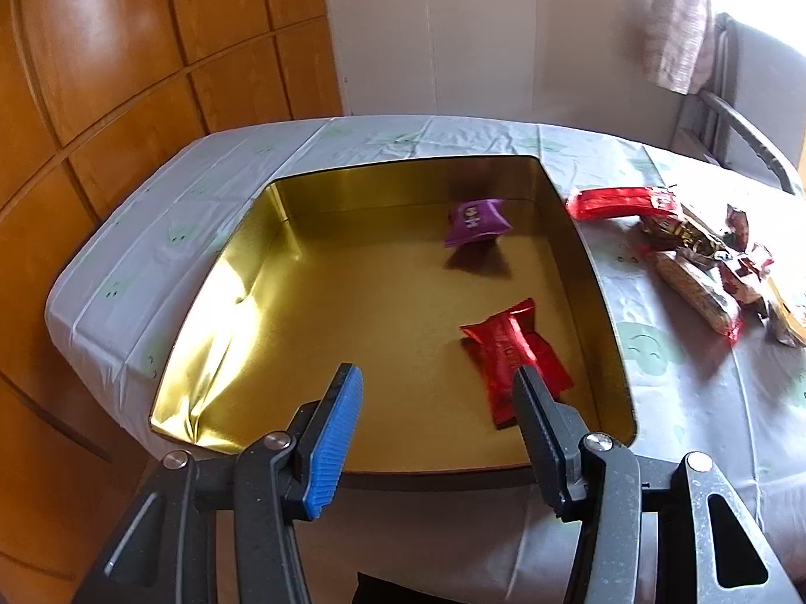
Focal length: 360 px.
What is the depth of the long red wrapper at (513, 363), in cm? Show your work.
Physical span ≈ 4.5 cm
Edge pixels: (484, 376), (551, 348)
Span in pixels = √((551 - 484)² + (376 - 348)²) = 73 px
Distance from the camera = focal length · physical span / span in pixels = 360 · 4.5 / 73 = 22.2 cm
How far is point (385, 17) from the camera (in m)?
1.095
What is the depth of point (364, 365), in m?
0.236
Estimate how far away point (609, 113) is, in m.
1.167
